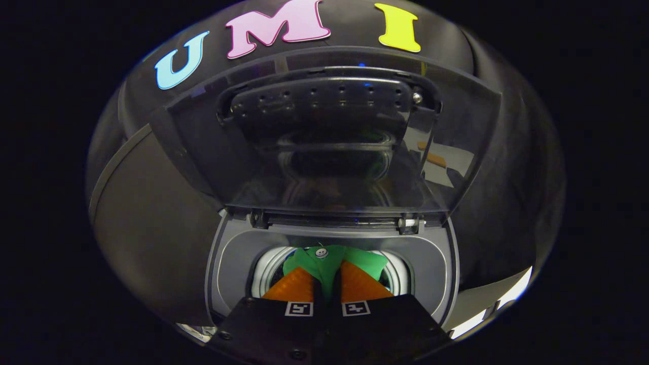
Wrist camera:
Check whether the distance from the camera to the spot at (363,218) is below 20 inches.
yes
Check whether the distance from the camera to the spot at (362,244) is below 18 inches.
yes
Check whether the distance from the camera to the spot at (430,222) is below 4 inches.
no
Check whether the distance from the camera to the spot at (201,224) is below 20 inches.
yes
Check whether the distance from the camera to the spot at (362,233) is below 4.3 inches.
no
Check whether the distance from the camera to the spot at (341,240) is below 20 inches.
yes
